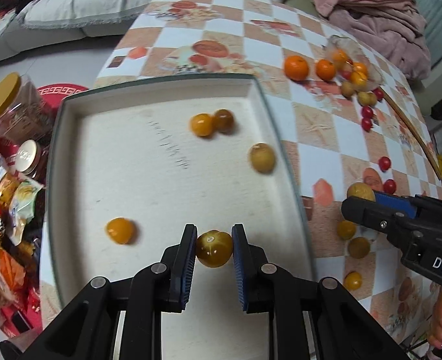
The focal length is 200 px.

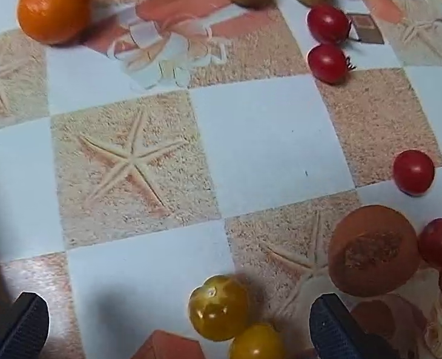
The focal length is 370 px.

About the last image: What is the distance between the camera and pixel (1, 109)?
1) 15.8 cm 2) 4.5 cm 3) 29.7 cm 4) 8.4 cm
1

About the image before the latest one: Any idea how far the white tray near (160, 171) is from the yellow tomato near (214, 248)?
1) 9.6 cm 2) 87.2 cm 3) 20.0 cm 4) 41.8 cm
1

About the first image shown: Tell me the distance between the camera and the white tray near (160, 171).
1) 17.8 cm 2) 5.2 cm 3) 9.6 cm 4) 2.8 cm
1

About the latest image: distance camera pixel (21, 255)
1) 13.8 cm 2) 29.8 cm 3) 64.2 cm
1

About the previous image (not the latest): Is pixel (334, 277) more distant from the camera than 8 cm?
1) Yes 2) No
1

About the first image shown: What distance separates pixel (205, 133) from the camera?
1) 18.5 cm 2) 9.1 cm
1

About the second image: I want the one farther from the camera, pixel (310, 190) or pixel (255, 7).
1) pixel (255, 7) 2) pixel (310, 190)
1

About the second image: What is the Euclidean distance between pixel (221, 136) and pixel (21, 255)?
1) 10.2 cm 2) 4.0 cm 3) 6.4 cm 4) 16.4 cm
1

